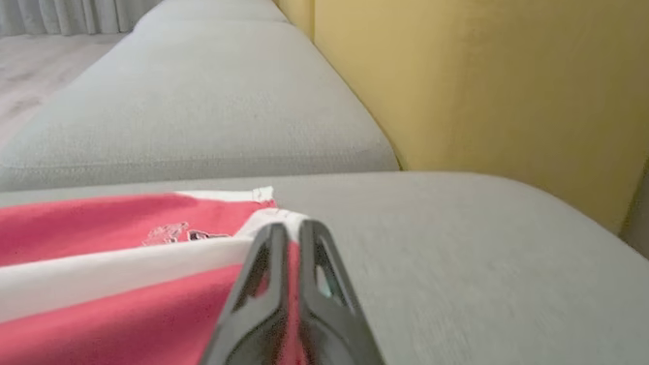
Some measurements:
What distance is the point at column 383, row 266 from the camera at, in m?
It's 0.330 meters away.
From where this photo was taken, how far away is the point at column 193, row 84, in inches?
Looks like 30.6 inches.
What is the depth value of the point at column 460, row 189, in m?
Depth: 0.475 meters.
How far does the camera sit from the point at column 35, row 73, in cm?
It's about 234.3 centimeters away.
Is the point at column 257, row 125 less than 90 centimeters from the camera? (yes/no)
yes
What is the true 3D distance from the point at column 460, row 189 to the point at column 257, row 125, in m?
I get 0.303 meters.
